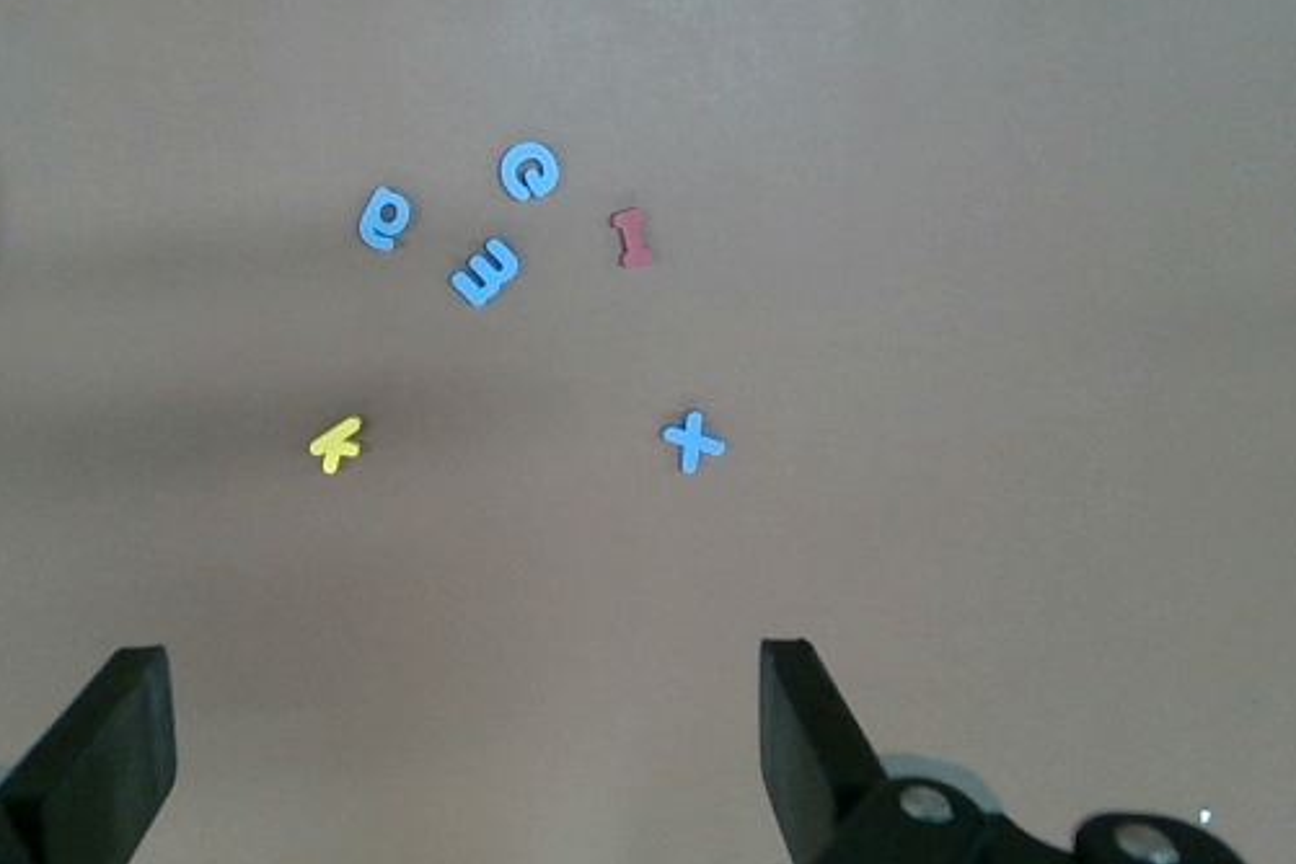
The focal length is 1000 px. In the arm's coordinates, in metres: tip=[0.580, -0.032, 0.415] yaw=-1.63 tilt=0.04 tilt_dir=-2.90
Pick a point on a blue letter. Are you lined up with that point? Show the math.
Blue letter: at (485, 278)
Where the gripper would land: (497, 284)
Gap right in the image ≈ -0.006 m
Gap up in the image ≈ 0.005 m
Image right, in the arm's axes = (cos(yaw), sin(yaw)) = (cos(-1.63), sin(-1.63)) = (-0.059, -0.998)
Image up, in the arm's axes = (-sin(yaw), cos(yaw)) = (0.998, -0.059)
Move = gap right * image right + gap up * image up = -0.006 * (-0.059, -0.998) + 0.005 * (0.998, -0.059) = (0.005, 0.006) m
Goal = tip + move = (0.580, -0.032) + (0.005, 0.006) = (0.585, -0.026) m
Distance to move = sqrt(0.005^2 + 0.006^2) = 0.008 m
Lined up (within 0.02 m)? 0.008 < 0.02, so yes
